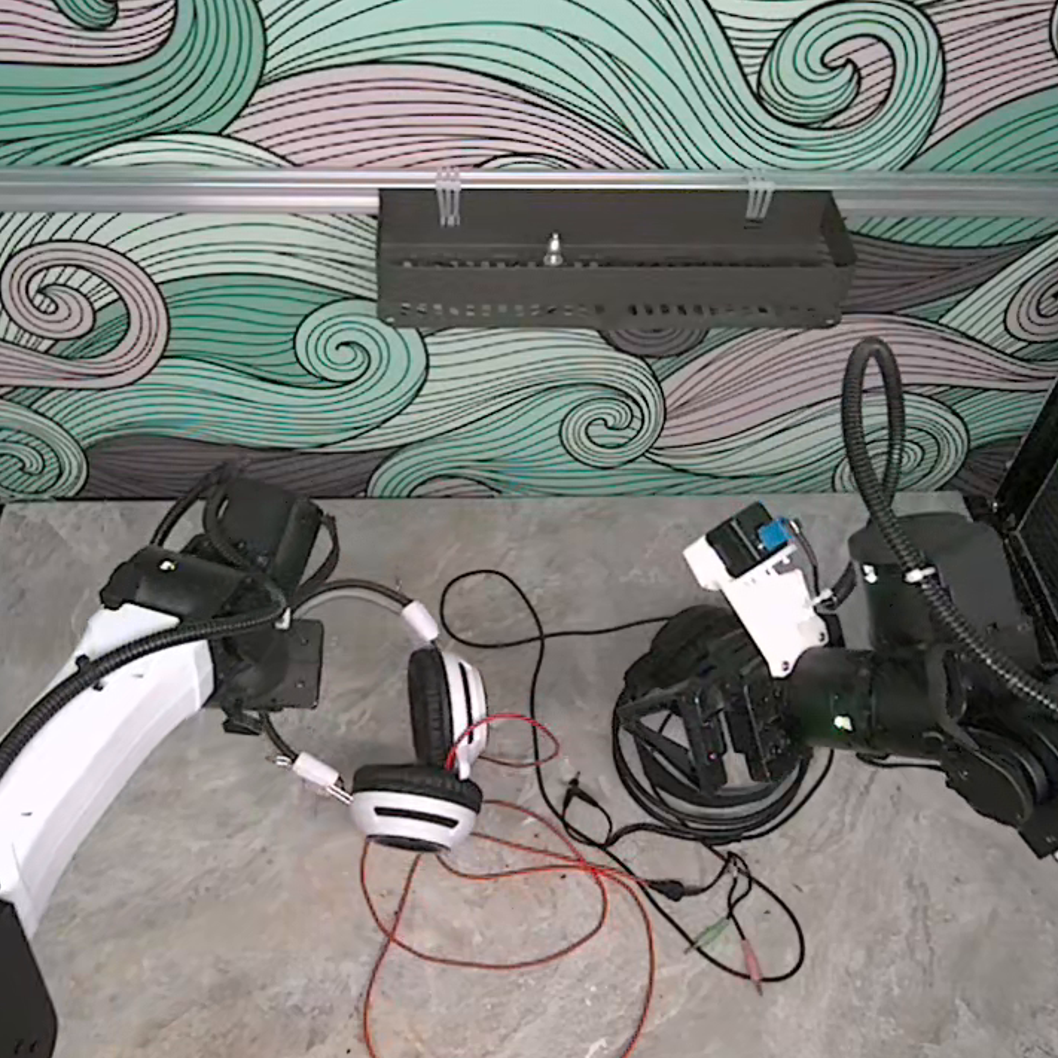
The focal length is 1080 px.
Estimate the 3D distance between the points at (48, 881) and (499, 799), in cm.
56.4
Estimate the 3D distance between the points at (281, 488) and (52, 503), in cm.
68.3
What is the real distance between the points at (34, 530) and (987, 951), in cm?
104.5
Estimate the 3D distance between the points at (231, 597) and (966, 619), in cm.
37.1
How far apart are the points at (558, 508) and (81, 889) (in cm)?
65.2
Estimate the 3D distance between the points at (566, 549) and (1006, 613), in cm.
71.7
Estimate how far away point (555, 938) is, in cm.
91.2
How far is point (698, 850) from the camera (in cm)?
96.8
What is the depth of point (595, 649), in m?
1.13
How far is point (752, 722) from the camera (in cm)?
60.0
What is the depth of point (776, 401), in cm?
119.7
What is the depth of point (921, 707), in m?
0.55
